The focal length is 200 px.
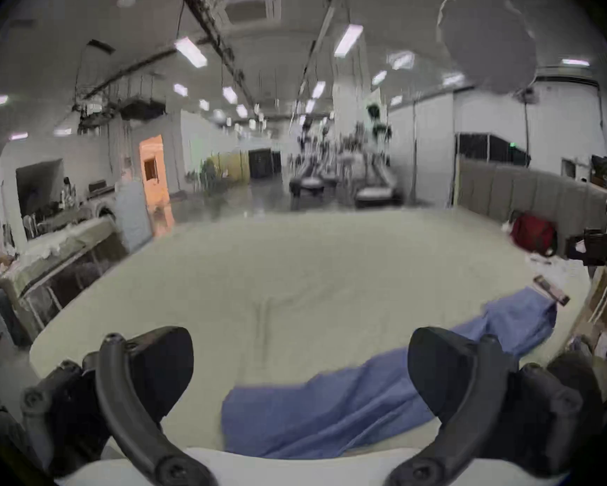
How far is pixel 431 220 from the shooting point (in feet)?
3.177

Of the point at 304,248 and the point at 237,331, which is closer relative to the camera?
the point at 237,331

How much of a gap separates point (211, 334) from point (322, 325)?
0.234 meters

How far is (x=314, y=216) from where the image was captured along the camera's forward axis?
112.1 centimetres

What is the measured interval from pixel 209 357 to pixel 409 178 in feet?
13.002

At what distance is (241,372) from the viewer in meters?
0.284

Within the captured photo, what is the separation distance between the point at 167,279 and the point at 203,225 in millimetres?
592

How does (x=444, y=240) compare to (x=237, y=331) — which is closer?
(x=237, y=331)

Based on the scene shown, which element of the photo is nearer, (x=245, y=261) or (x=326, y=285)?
(x=326, y=285)

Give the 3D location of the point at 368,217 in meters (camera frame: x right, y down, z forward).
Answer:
(0.357, -0.135, 1.050)

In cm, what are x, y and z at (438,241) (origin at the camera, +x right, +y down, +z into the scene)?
(55.9, 0.0, 70.6)

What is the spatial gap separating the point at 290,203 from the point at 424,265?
3263mm

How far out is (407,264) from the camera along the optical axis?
0.572 m

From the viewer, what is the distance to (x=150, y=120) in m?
4.769

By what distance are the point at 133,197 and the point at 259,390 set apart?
9.109 ft

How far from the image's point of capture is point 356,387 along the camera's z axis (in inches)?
9.83

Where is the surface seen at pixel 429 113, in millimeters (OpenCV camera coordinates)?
(2031, -2030, 2315)

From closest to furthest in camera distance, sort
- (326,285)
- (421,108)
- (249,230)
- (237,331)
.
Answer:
(237,331) < (326,285) < (249,230) < (421,108)

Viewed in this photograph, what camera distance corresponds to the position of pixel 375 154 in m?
2.341

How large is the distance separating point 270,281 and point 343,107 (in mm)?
6189

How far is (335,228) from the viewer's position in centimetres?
93.0

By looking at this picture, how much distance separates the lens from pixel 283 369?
0.962 ft

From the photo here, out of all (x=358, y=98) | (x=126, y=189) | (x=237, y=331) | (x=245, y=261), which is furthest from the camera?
(x=358, y=98)
